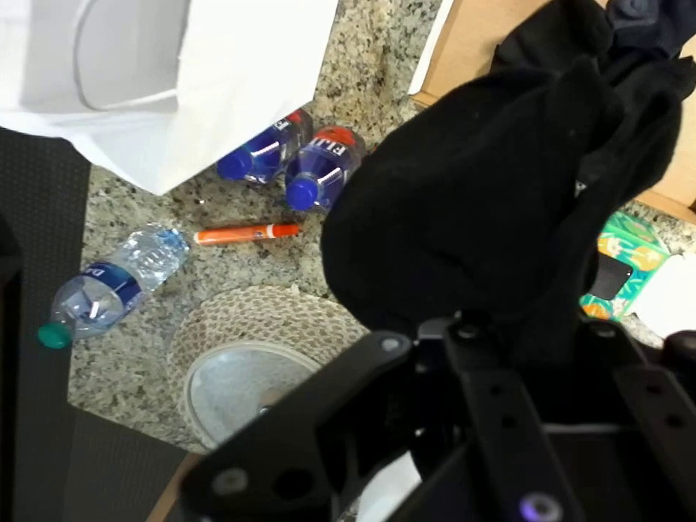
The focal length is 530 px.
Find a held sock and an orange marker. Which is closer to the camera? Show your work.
Held sock: pixel (467, 202), depth: about 14.3 cm
Orange marker: pixel (243, 233), depth: about 62.8 cm
Depths: 14.3 < 62.8
Answer: held sock
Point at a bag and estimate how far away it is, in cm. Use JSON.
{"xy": [257, 65], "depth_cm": 46.3}
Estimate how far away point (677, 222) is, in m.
0.695
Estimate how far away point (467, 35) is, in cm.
61.7
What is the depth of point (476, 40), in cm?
61.7
